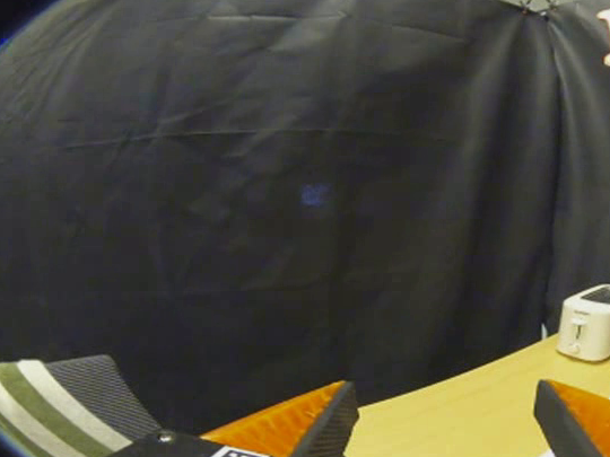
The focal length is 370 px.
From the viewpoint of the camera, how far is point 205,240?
0.713 m

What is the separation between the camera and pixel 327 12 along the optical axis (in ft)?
2.279

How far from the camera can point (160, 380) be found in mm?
722

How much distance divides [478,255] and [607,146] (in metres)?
0.479

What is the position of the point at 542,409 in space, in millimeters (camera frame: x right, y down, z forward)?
(87, 83, 102)

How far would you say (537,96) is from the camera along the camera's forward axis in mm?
768

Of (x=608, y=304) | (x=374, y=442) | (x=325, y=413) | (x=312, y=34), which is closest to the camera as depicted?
(x=325, y=413)

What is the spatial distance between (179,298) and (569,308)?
2.655ft

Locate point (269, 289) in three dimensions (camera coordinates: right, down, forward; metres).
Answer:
(-0.078, 0.139, 0.741)

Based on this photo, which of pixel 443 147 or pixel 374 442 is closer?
pixel 374 442

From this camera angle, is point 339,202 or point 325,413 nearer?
point 325,413

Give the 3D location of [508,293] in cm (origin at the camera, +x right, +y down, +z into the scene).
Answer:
(54.1, 20.3, 84.0)

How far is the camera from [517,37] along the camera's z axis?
75.5 centimetres

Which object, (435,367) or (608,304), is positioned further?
(435,367)

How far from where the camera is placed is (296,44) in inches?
27.40

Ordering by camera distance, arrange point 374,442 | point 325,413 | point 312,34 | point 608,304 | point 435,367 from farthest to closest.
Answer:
point 435,367, point 312,34, point 608,304, point 374,442, point 325,413

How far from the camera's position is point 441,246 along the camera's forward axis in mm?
781

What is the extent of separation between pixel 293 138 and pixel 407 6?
0.474 meters

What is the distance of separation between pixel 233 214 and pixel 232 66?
0.348m

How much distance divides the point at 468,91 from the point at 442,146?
0.185m

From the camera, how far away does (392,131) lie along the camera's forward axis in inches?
29.37

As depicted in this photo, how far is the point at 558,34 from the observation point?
73.2cm

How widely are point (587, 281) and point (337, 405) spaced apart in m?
0.919
